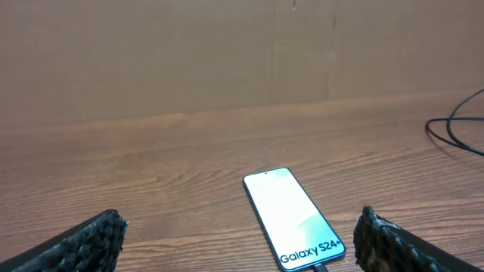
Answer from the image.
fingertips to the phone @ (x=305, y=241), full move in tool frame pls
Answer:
right 0.070 m, down 0.153 m, forward 0.123 m
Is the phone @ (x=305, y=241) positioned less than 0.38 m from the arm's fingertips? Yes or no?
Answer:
yes
